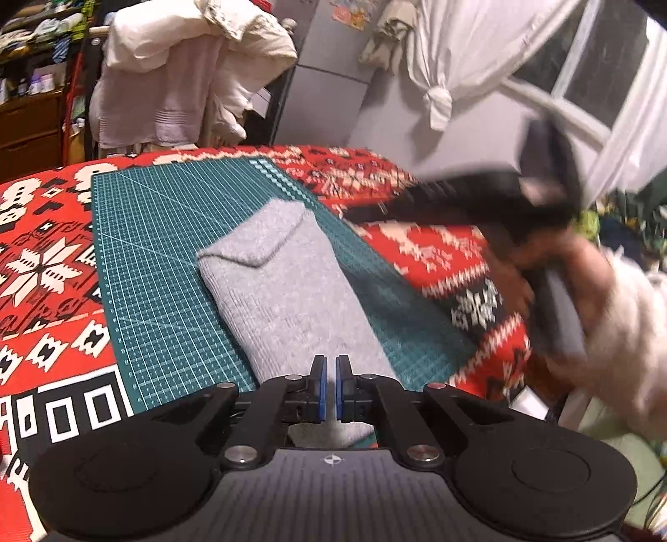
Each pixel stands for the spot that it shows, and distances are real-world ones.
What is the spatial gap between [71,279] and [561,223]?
0.39 meters

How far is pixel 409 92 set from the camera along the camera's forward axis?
52.83 inches

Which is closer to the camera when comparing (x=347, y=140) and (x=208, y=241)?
(x=208, y=241)

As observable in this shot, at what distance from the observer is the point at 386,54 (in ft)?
3.95

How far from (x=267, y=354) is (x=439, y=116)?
55.63 inches

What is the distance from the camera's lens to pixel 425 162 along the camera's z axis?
56.40 inches

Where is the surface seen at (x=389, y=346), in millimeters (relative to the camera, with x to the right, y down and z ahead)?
(49, 48, 262)

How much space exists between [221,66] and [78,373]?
80.2 centimetres

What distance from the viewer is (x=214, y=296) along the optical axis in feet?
0.72

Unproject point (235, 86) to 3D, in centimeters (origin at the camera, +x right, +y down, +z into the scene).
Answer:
(-26.6, -56.0, 68.4)

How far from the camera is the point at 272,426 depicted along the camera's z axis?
71 mm

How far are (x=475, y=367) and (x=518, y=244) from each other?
137mm

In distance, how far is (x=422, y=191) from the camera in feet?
0.65

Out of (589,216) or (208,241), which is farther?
(589,216)

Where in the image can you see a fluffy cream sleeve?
[629,334]

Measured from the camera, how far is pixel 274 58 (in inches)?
25.42

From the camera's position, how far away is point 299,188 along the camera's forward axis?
43.4 centimetres
